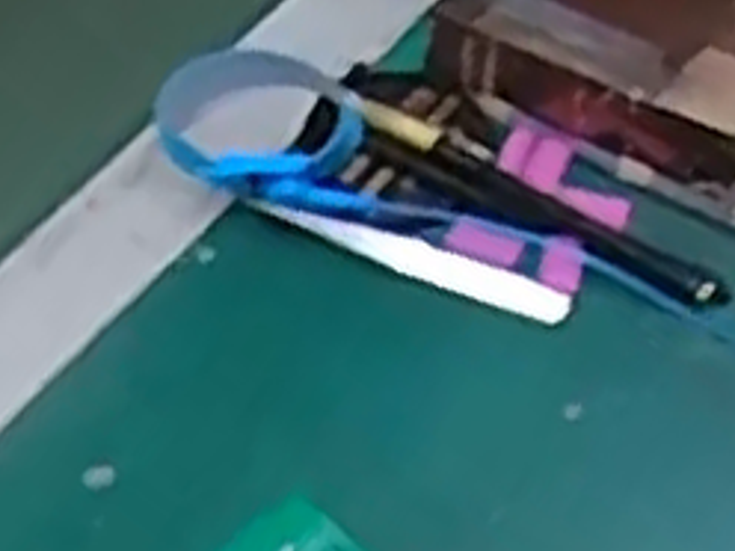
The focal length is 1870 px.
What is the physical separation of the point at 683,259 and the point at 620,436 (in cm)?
7.6

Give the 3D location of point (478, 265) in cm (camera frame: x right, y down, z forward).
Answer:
(3.7, -0.3, 62.6)

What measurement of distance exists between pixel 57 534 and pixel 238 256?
116 mm

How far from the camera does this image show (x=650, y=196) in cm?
64.7

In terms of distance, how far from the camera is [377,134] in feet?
2.167

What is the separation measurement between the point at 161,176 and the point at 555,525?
189 mm

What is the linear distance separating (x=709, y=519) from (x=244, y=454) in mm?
147

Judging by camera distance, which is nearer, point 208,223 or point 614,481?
point 614,481

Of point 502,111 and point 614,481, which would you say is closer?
point 614,481

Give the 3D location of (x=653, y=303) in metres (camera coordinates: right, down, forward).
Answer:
(0.096, 0.009, 0.623)

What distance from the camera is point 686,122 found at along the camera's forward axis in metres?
0.626

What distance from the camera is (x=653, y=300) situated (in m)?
0.623

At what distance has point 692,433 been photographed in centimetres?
59.3

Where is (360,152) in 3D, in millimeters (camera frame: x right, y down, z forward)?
(-2, -43, 660)

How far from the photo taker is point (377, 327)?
0.620 m

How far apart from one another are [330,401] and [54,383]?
87mm

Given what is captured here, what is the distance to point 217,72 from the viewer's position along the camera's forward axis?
0.661 m

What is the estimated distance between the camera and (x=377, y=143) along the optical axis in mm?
659

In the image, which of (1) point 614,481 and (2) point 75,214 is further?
(2) point 75,214

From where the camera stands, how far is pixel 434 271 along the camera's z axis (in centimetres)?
63.1

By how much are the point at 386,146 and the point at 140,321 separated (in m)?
0.107
